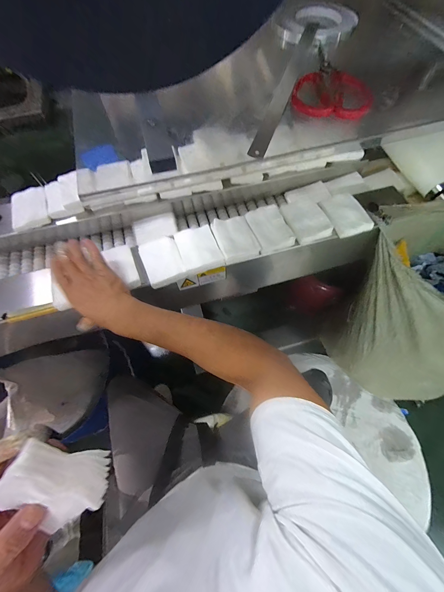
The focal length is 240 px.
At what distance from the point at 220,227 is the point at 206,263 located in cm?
8.5

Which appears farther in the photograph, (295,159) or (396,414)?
(396,414)

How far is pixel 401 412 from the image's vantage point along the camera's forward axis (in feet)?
3.895

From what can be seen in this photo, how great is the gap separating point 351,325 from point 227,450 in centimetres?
61.4

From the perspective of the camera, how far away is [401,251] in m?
0.599

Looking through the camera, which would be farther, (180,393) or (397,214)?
(180,393)

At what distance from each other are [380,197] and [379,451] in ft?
3.809

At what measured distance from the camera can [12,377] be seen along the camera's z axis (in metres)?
0.686

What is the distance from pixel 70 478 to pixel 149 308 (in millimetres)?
216

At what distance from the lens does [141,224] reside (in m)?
0.567

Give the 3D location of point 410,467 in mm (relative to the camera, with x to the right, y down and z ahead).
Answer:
(849, 772, 1102)

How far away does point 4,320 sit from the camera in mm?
430

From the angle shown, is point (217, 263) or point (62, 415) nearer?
point (217, 263)

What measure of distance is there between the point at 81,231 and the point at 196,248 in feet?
1.083

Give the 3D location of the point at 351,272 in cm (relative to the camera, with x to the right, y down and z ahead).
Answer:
(63.5, -11.6, 120.0)

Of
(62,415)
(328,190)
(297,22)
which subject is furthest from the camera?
(62,415)

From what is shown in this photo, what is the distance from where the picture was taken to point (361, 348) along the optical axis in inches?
34.11

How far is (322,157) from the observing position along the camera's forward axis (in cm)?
58.4

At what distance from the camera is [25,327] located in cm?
59.0

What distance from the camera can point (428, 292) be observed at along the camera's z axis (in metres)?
0.594

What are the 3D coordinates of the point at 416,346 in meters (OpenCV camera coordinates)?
(0.582, 0.151, 0.732)

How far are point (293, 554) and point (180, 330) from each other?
254 mm

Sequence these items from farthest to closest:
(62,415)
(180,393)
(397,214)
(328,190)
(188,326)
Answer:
(180,393)
(62,415)
(328,190)
(397,214)
(188,326)
